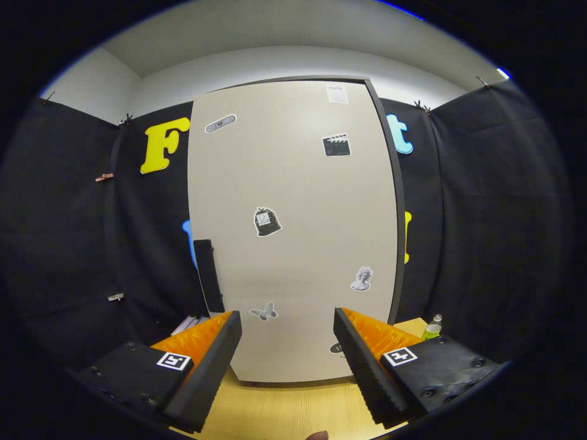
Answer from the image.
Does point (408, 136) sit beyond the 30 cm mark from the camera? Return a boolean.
True
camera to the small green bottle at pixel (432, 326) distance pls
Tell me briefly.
About 38.0 cm from the camera.
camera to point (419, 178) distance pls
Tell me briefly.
72.3 cm.
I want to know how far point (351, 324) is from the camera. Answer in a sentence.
That's 11.2 cm.
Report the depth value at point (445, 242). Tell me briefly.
Roughly 71.9 cm.
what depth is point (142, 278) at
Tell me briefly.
65.3 cm.
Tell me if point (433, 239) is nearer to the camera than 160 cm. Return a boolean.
True
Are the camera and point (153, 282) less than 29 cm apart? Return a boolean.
False
